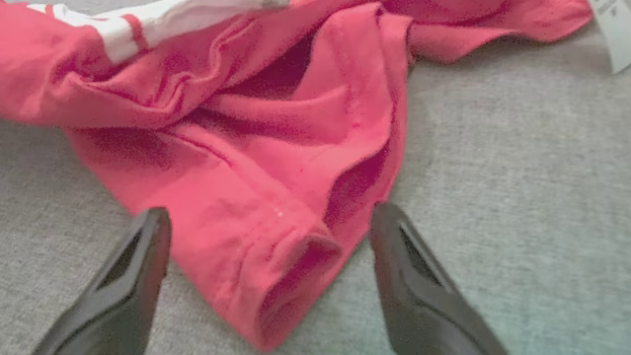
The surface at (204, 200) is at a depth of 12.8 cm.
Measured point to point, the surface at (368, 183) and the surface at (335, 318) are 4.0 cm apart.
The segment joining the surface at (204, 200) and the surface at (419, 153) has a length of 6.8 cm.
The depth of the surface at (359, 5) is 16.4 cm.
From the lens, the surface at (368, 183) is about 13.9 cm away.
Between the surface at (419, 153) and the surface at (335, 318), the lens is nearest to the surface at (335, 318).
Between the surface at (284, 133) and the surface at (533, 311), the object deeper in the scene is the surface at (284, 133).
